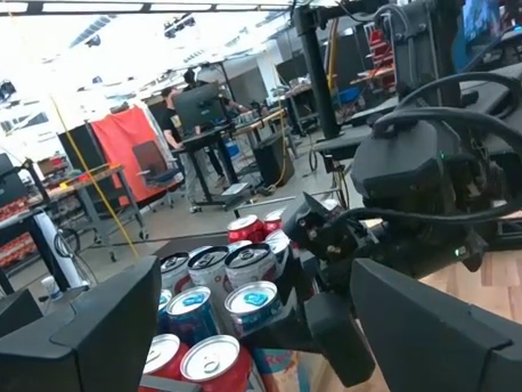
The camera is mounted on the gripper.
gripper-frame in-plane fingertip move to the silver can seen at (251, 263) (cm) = right by 1.8, then down by 13.2
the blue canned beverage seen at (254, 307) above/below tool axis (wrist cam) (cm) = down by 14.6
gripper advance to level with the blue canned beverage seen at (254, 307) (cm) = 19.3
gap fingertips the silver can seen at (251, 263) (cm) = 28.4
